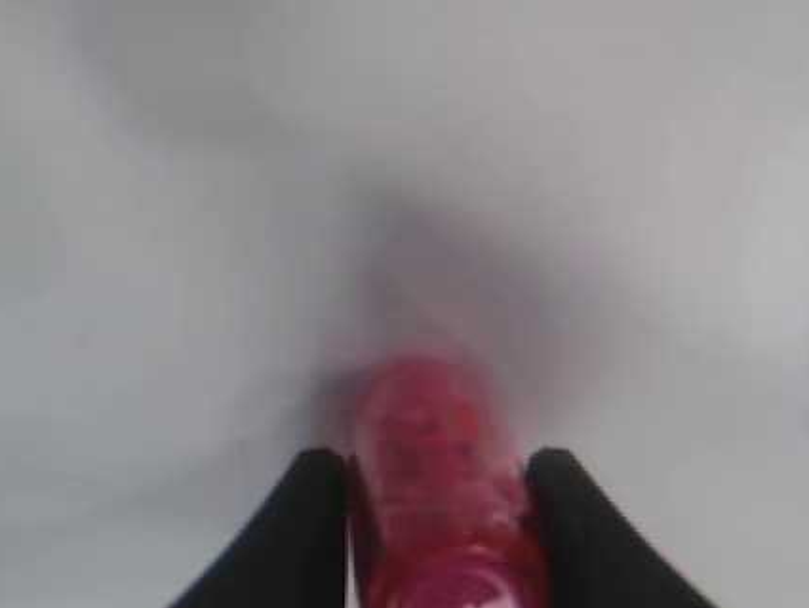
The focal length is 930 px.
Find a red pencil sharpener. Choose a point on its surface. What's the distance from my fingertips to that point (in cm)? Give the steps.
Where the fingertips would meet: at (437, 519), depth ≈ 12.0 cm
Red pencil sharpener: at (448, 559), depth ≈ 9.1 cm
Ahead = object depth - fingertip depth = 9.1 - 12.0 = -2.9 cm
Right of the fingertips ≈ 0.1 cm
Down from the fingertips ≈ -0.4 cm
Distance = sqrt(ahead^2 + right^2 + down^2) = sqrt((-2.9)^2 + 0.1^2 + (-0.4)^2) = 2.9 cm
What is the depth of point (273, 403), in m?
0.120
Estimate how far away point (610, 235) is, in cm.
11.8
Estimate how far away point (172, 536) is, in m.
0.125
